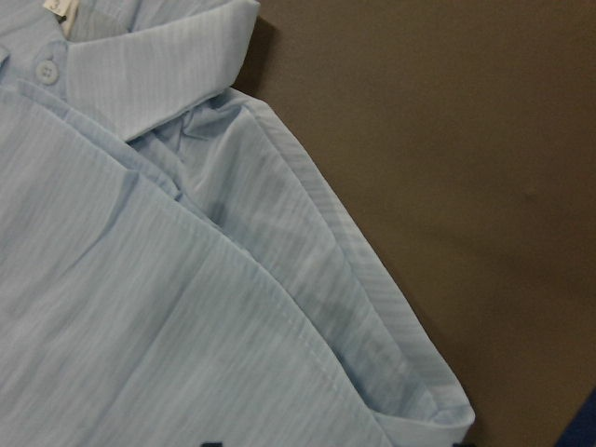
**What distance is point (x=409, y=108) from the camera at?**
Close to 17.7 centimeters.

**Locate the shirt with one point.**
(x=187, y=278)

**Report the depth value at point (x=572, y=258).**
Its depth is about 15.6 centimeters.

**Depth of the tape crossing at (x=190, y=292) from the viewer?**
There isn't a tape crossing in this view.

